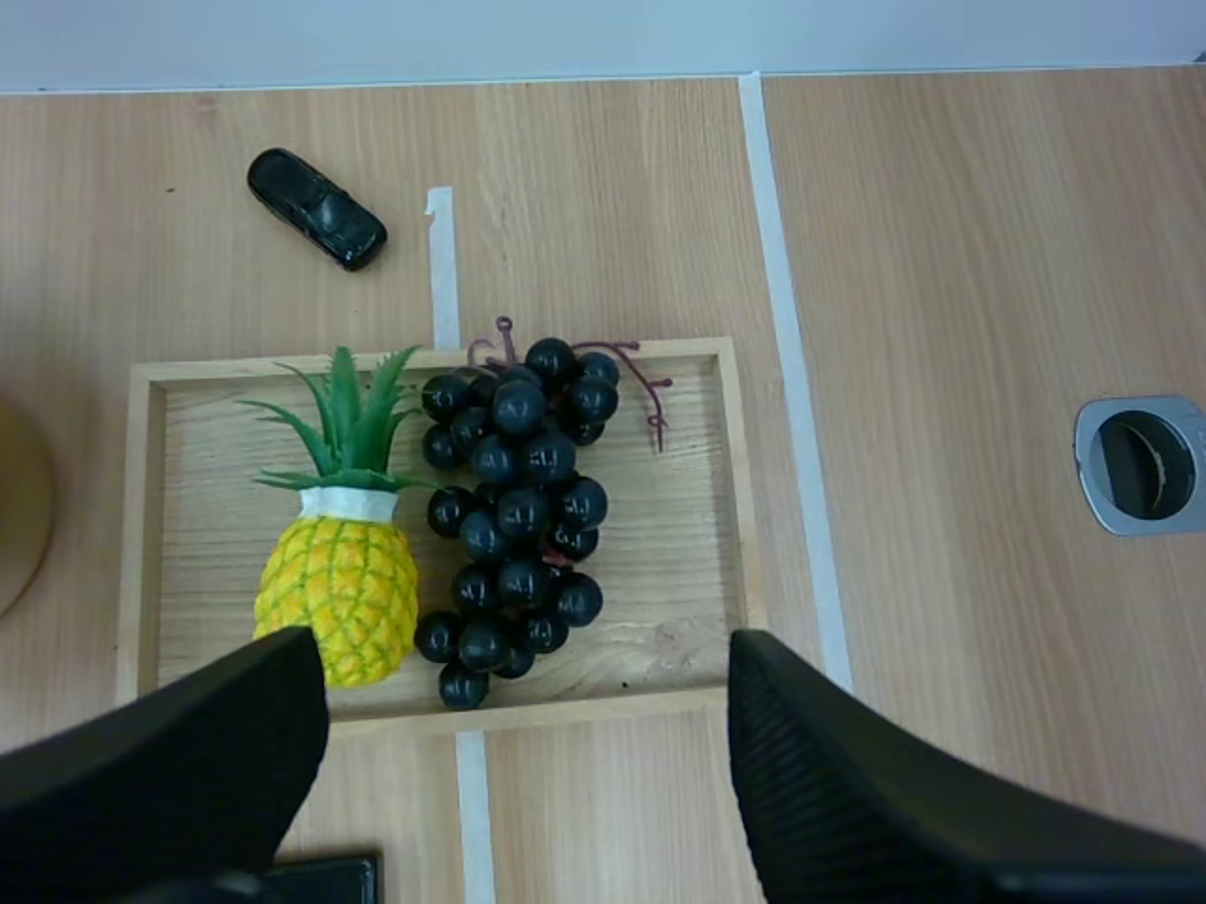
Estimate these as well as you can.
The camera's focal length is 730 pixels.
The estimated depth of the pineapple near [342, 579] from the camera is 25.9 centimetres.
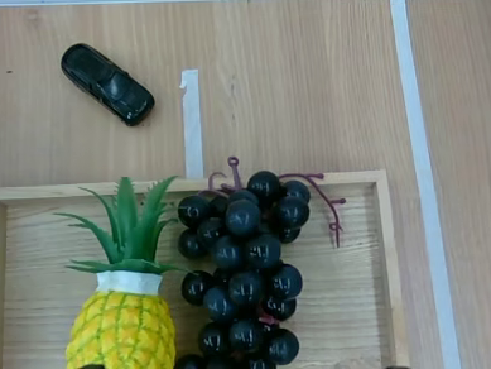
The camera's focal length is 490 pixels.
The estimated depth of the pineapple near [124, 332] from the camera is 25.9 centimetres.
